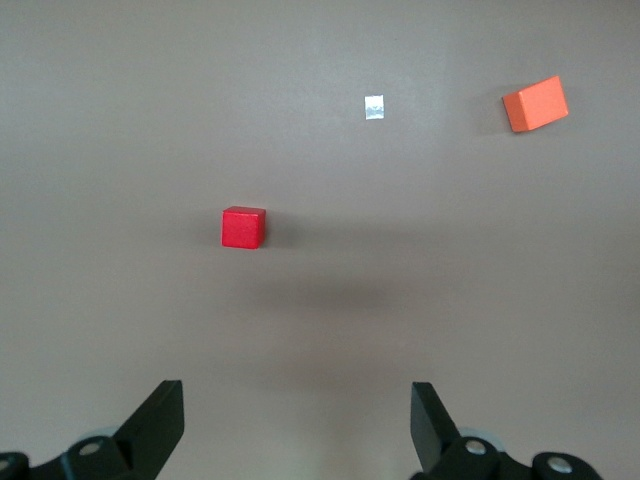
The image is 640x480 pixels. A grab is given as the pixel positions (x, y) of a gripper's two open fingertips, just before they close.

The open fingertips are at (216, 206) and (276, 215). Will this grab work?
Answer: Yes

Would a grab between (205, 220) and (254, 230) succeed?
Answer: No

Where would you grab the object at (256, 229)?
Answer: [[214, 224], [276, 228]]

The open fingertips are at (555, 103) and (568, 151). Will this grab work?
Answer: No

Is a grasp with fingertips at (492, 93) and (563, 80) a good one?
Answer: Yes

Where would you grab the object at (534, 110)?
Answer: [[505, 88], [556, 122]]

